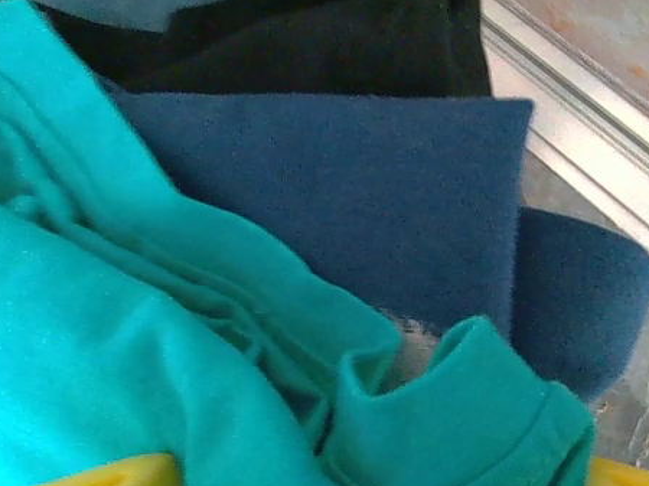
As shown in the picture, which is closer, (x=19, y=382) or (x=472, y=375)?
(x=472, y=375)

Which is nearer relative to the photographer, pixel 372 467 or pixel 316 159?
pixel 372 467

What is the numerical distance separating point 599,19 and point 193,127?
0.161 metres

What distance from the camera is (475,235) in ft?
0.330

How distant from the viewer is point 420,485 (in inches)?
2.95

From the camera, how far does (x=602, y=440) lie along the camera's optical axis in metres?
0.200

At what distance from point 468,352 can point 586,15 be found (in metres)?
0.185

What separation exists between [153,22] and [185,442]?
0.149 metres

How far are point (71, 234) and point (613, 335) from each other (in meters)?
0.115

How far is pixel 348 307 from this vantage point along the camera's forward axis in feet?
0.337

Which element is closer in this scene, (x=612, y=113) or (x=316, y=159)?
(x=316, y=159)

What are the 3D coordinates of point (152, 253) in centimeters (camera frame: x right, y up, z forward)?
(-3.6, -0.2, 12.1)

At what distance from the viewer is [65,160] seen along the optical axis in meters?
0.133

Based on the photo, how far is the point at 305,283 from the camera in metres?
0.107

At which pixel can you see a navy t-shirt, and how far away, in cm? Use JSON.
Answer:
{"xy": [359, 188], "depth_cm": 11.0}

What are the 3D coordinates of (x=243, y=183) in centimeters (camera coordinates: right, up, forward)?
(-1.7, 1.2, 11.9)

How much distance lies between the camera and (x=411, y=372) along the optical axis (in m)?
0.101

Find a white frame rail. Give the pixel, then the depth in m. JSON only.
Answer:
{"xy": [648, 173], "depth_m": 0.212}

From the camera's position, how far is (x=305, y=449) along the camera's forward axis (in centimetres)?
8.2
